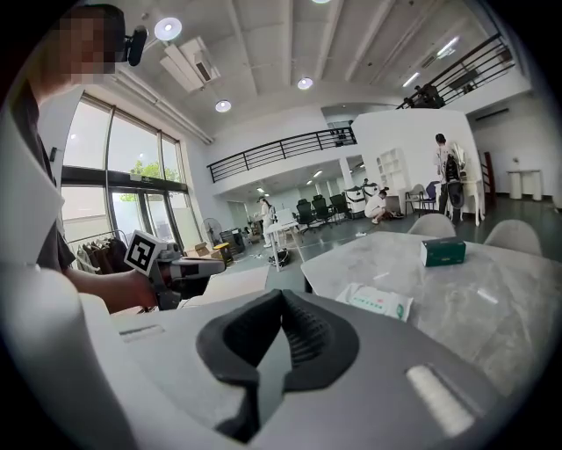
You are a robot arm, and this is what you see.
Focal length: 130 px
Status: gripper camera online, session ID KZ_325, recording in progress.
Estimate how far the pack at (376, 301) lies from the spot at pixel (328, 210) in the physical scene. In metres, please. Return JSON.
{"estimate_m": 4.69}

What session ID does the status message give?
The session ID is KZ_325.

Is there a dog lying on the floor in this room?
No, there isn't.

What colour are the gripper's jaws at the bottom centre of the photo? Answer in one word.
Black

Tell me which of the pack at (376, 301) and the spot at pixel (328, 210) sits nearer to the lens. Return JSON.
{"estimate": "pack at (376, 301)"}

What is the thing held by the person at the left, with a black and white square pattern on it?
A handheld device with a marker

